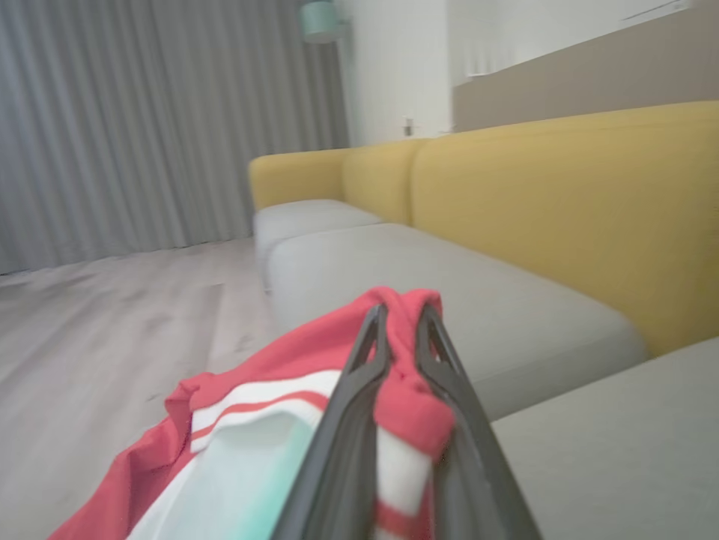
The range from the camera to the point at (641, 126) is 0.6 m.
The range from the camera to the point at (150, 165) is 3.2 m.
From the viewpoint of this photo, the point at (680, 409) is 0.3 m away.
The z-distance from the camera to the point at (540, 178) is 0.8 m.
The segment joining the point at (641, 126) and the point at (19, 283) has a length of 3.6 m.
